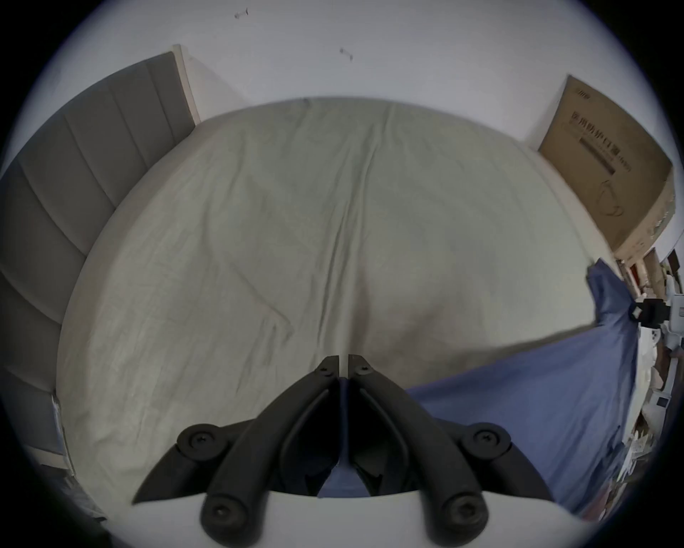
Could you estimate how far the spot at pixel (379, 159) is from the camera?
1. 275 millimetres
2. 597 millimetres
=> 1
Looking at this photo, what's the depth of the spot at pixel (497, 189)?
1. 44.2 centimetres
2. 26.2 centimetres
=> 2
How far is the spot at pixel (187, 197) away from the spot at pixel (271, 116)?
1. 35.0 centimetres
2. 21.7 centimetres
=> 1
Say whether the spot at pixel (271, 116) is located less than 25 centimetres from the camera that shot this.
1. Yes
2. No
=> 2
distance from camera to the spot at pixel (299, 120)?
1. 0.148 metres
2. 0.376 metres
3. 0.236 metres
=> 2
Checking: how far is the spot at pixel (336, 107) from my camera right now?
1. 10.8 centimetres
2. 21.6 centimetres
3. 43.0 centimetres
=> 3
